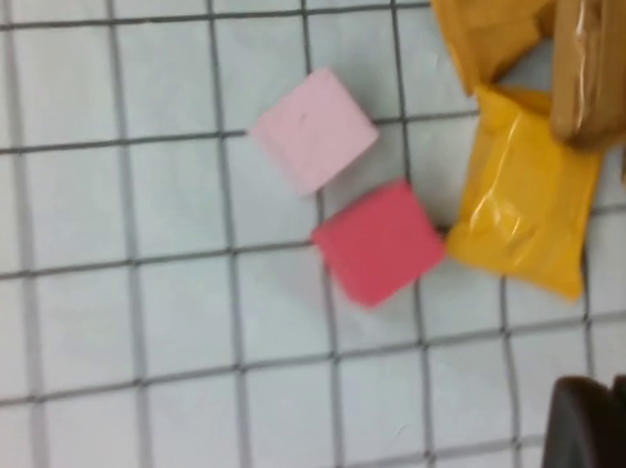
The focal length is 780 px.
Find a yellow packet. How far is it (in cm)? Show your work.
Pixel: (528, 190)
Endpoints: (512, 276), (548, 95)
Size in the image = sqrt((548 - 512)^2 + (276 - 95)^2) = 185 px
True size: about 7.9 cm
Distance = focal length * true size / size in the image = 780 * 7.9 / 185 = 33.3 cm
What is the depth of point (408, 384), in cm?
34.1
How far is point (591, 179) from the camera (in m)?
0.332
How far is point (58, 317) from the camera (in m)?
0.313
